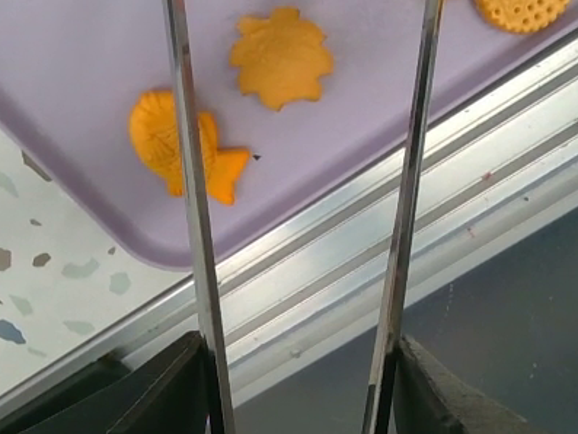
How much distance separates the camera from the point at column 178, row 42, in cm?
24.9 centimetres.
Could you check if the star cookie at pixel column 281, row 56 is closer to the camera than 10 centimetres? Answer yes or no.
No.
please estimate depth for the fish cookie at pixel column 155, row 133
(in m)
0.253 metres.
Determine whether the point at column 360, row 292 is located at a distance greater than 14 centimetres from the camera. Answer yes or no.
Yes.
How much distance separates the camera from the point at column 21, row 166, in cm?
27.5 centimetres.
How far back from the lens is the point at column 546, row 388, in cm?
36.7 centimetres.
